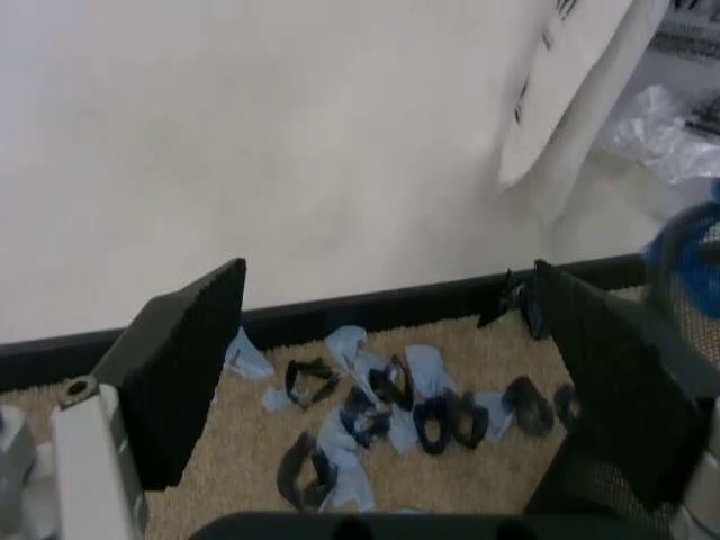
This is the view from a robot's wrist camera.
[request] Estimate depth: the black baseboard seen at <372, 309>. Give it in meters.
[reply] It's roughly 0.465 metres from the lens.
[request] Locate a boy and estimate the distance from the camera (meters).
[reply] I'd need a view that shows the boy, and this one doesn't.
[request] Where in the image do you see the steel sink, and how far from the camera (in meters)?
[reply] There isn't a steel sink in this view.
